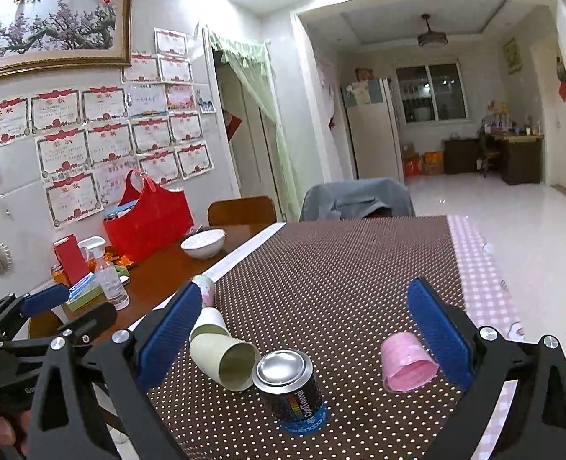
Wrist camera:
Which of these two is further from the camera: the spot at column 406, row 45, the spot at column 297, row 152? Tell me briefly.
That would be the spot at column 406, row 45.
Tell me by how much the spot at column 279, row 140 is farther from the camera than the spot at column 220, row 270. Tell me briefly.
Estimated 1.74 metres.
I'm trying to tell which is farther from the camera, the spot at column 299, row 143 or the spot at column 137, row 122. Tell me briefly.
That's the spot at column 299, row 143.
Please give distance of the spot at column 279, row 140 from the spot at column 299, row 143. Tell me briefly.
I get 0.21 metres.
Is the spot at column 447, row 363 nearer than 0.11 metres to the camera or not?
yes
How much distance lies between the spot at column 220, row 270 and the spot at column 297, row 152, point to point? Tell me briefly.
They're about 2.07 metres apart.
